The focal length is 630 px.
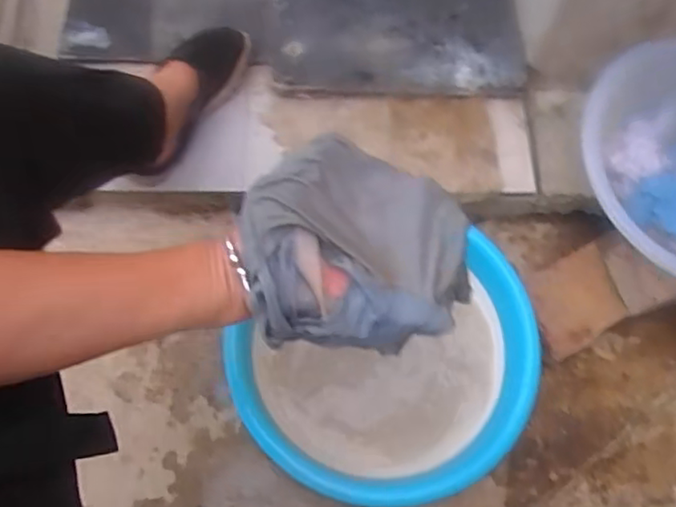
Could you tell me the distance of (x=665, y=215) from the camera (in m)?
0.708

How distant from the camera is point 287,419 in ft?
2.468

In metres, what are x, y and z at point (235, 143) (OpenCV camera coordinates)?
(-0.131, -0.140, 0.814)

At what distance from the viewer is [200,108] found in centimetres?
83.0

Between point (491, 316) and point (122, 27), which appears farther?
point (122, 27)

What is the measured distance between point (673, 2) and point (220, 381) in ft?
2.355

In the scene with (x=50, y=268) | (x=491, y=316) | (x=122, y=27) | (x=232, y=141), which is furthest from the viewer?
(x=122, y=27)

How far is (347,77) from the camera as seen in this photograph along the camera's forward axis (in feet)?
2.766

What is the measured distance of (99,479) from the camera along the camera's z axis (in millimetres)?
740

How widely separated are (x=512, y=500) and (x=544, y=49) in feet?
1.892

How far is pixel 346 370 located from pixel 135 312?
1.263 ft

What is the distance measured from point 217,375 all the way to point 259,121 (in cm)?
33.0

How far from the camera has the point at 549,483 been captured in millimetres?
761

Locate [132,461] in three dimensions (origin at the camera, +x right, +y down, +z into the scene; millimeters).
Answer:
(-240, 244, 751)

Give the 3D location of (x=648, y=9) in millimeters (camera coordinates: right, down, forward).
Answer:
(379, -298, 759)

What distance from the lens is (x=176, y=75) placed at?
773 millimetres

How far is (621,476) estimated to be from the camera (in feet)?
2.518

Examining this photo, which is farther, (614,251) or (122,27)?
(122,27)

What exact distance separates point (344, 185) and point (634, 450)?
567mm

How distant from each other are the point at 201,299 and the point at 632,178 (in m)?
0.547

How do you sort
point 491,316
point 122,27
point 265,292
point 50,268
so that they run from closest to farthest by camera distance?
point 50,268 < point 265,292 < point 491,316 < point 122,27

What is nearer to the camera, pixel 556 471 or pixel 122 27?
pixel 556 471

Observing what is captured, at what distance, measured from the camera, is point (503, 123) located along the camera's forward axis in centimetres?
82.5
